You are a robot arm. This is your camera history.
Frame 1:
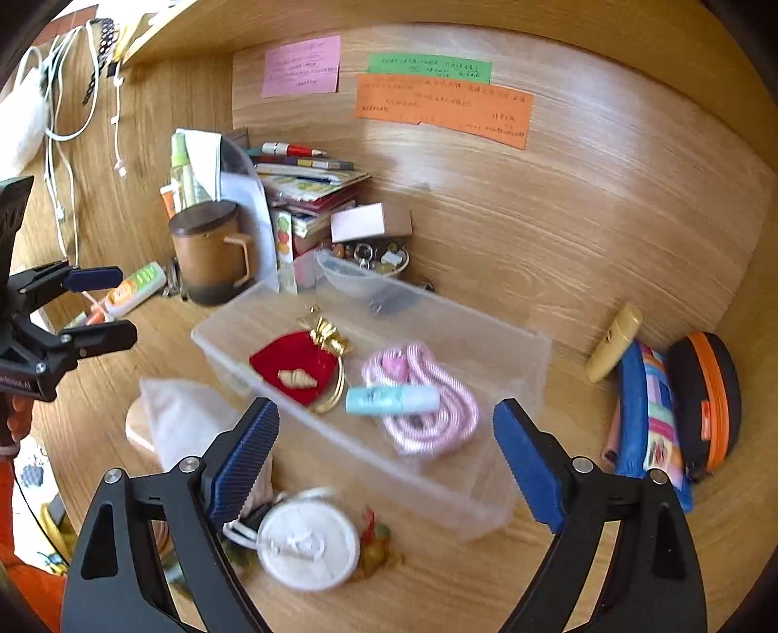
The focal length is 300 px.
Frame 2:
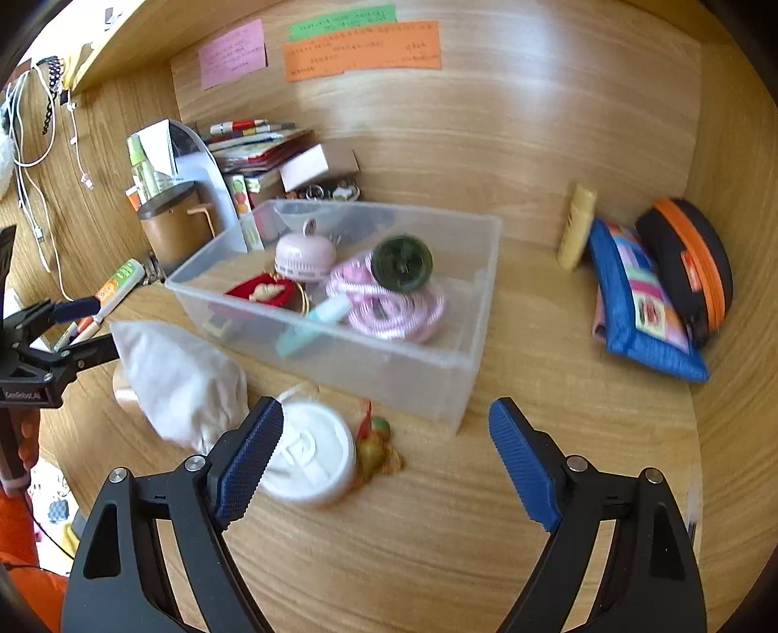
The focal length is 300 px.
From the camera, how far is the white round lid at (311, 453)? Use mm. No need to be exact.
155
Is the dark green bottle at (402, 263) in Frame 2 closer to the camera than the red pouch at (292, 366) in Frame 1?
yes
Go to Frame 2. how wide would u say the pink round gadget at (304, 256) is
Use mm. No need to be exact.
56
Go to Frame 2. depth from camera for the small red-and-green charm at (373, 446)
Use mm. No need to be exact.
170
